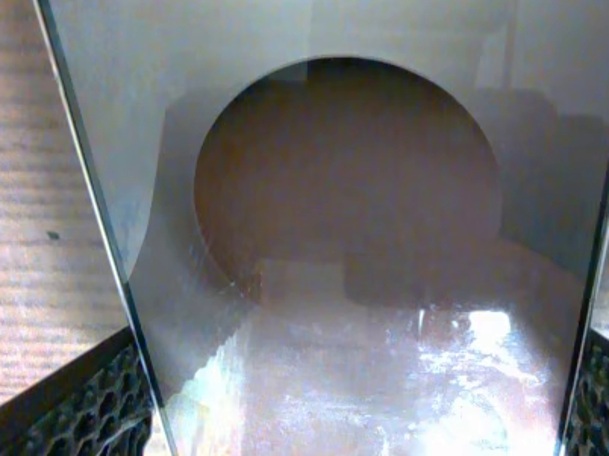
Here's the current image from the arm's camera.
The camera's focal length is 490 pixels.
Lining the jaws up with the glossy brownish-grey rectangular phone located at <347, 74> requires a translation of 0.1 centimeters left and 5.5 centimeters up.
